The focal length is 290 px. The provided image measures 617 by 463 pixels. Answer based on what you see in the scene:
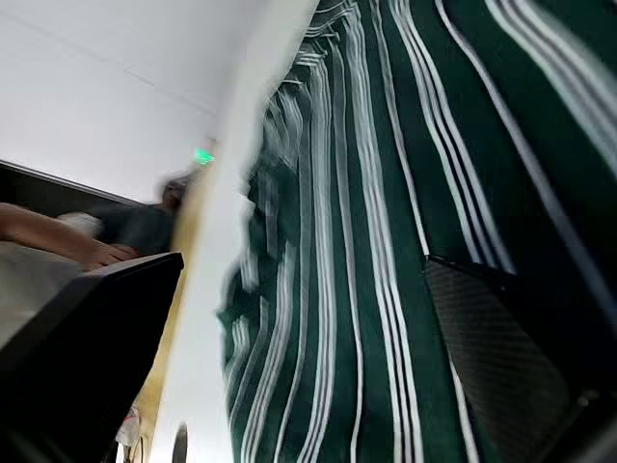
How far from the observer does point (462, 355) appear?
0.250ft

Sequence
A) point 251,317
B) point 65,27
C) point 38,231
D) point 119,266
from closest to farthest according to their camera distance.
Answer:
point 119,266 < point 251,317 < point 38,231 < point 65,27

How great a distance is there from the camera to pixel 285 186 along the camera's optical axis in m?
0.266

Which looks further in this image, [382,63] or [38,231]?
[38,231]

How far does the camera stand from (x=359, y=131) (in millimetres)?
185

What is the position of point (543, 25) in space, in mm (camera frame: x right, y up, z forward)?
(87, 82, 106)

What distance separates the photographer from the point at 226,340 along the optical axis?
10.79 inches

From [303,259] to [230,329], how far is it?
4.81 inches

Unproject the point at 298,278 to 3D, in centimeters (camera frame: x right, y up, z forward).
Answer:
(-0.8, -2.1, 19.9)

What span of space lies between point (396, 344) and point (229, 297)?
220mm

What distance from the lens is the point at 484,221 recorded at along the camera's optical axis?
0.103 metres

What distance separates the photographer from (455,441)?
8.9cm

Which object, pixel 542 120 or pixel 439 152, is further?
pixel 439 152

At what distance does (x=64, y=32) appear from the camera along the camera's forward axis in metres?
1.122

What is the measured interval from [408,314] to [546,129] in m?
0.079

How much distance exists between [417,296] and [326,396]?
6.8 cm

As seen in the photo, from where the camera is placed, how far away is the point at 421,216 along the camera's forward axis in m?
0.125

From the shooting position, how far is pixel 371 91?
0.186 metres

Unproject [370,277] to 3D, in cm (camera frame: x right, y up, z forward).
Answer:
(2.9, -1.5, 14.0)

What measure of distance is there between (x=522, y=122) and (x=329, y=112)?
6.16 inches

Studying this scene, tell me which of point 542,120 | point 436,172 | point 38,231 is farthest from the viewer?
point 38,231

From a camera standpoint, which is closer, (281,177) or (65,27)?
(281,177)

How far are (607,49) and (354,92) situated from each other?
0.466 feet
